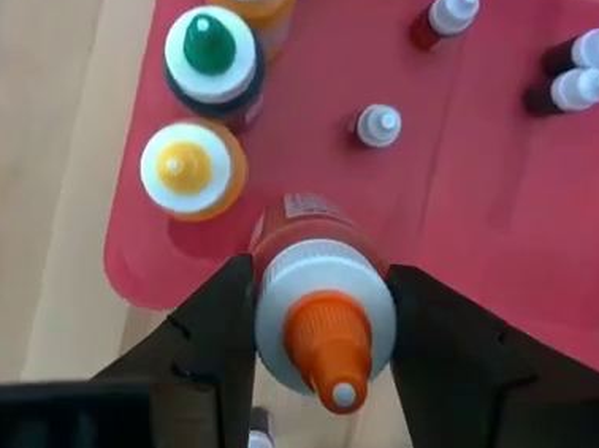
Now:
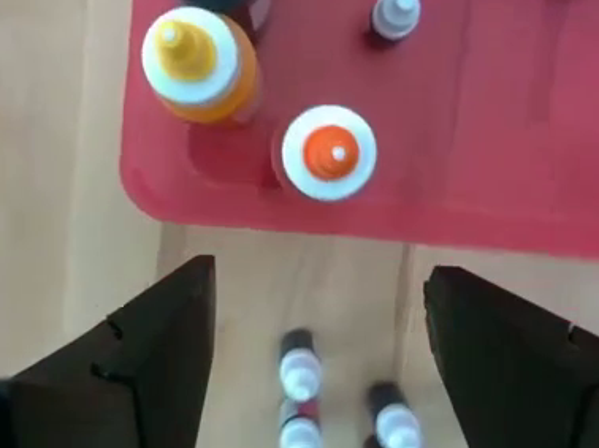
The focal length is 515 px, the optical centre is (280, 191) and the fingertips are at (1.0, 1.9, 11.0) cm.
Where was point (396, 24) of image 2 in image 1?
[378, 137]
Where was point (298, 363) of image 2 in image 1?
[254, 447]
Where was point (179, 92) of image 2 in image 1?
[175, 203]
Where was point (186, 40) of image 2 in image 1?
[187, 167]
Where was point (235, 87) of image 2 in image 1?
[225, 193]
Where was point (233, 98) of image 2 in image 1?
[223, 203]
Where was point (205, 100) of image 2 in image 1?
[198, 210]
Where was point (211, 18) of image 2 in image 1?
[210, 135]
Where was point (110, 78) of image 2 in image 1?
[102, 143]
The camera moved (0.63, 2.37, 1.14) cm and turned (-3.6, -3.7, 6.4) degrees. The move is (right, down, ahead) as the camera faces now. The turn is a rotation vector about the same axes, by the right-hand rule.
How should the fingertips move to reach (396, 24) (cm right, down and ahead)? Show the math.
In image 1: (378, 137)
Lens distortion: small
Without the rotation = (378, 137) rotated by (3.6, 3.7, -6.4) degrees = (405, 90)
Parallax in y = 90 - 24 = 66 px
Pixels from centre = 90 - 191 = -101 px
Depth = (focal length * move down - pixels from centre * move ahead) / parallax = (515 * 2.37 - (-101) * 1.14) / 66 = (1220.55 - (-115.14)) / 66 = 1335.69 / 66 = 20.2 cm
Right of the camera = (x - centre x) * depth / focal length = (396 - 280) * 20.2 / 515 = 4.5 cm
Down from the camera = (y - centre y) * depth / focal length = (24 - 191) * 20.2 / 515 = -6.6 cm
From the fingertips = (right, down, depth) - fingertips = (4.5, -6.6, 20.2) - (1.0, 1.9, 11.0) = (3.5, -8.5, 9.2) cm
Between the fingers? no
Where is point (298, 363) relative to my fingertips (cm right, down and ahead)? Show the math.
In image 1: (254, 447)
Lens distortion: small
Without the rotation = (254, 447) rotated by (3.6, 3.7, -6.4) degrees = (314, 407)
Parallax in y = 407 - 363 = 44 px
Pixels from centre = 407 - 191 = 216 px
Depth = (focal length * move down - pixels from centre * move ahead) / parallax = (515 * 2.37 - 216 * 1.14) / 44 = (1220.55 - 246.24) / 44 = 974.31 / 44 = 22.1 cm
Right of the camera = (x - centre x) * depth / focal length = (298 - 280) * 22.1 / 515 = 0.8 cm
Down from the camera = (y - centre y) * depth / focal length = (363 - 191) * 22.1 / 515 = 7.4 cm
From the fingertips = (right, down, depth) - fingertips = (0.8, 7.4, 22.1) - (1.0, 1.9, 11.0) = (-0.2, 5.5, 11.1) cm
Between the fingers? no
